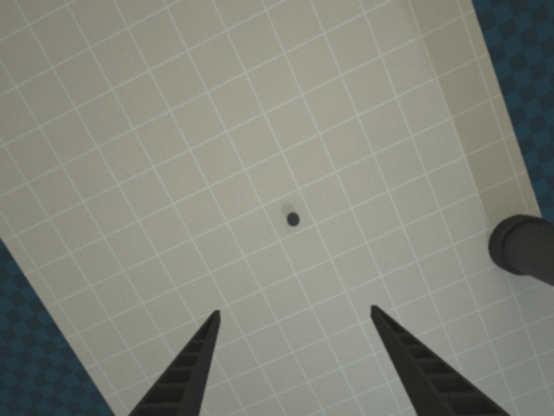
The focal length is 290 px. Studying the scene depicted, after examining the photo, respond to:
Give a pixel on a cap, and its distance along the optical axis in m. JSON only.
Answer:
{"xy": [292, 219], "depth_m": 0.409}

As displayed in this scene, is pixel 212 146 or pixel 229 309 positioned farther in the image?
pixel 229 309

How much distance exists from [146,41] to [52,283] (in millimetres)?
383

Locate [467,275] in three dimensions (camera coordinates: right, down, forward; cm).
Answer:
(29.4, 10.4, 44.1)

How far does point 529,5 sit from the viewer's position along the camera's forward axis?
37.67 inches

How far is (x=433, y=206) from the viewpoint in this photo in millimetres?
423

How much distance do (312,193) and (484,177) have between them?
0.825 ft

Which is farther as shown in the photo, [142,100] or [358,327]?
[358,327]

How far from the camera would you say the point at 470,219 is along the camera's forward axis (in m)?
0.427

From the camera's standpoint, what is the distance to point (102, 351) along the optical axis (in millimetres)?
458

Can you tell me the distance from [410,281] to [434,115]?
24.7 centimetres

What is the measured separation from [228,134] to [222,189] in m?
0.078

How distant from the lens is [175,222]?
425 millimetres

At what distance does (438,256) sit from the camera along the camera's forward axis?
436mm

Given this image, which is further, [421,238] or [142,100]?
[421,238]

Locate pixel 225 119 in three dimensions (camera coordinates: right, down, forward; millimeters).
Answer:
(-72, -124, 402)

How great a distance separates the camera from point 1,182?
41.4 centimetres

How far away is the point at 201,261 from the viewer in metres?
0.435
